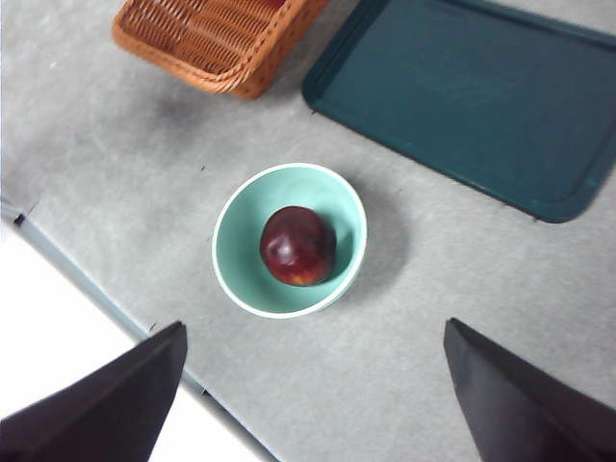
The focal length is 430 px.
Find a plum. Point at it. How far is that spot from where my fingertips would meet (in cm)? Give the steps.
Where the fingertips would meet: at (319, 333), depth ≈ 12.3 cm
Plum: at (298, 240), depth ≈ 31.7 cm
Ahead = object depth - fingertip depth = 31.7 - 12.3 = 19.4 cm
Right of the fingertips ≈ -1.3 cm
Down from the fingertips ≈ -2.2 cm
Straight-line distance = √(ahead² + right² + down²) = √(19.4² + (-1.3)² + (-2.2)²) = 19.6 cm
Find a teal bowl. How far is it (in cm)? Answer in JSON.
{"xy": [306, 185], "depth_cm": 35.1}
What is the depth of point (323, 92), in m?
0.415
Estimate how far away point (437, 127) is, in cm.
36.7
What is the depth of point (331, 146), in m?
0.397
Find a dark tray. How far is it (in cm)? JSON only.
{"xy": [493, 93], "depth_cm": 36.1}
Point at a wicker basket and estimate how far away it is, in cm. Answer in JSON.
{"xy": [223, 45], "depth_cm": 47.0}
